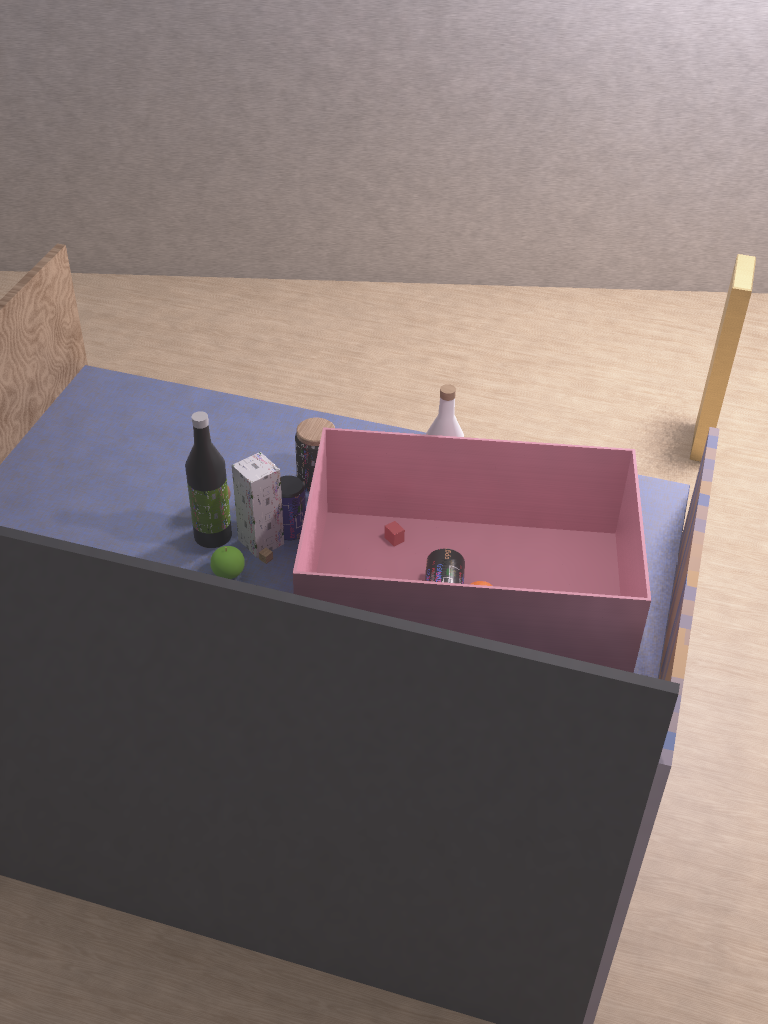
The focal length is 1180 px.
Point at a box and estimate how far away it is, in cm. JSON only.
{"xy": [258, 503], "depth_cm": 223.3}
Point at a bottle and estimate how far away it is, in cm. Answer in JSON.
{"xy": [207, 488], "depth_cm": 223.5}
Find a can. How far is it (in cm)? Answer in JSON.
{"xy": [293, 506], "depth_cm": 229.6}
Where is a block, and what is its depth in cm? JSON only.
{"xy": [394, 533], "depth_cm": 232.7}
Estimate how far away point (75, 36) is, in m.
4.085
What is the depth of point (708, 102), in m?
4.177
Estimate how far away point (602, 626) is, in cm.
200.1
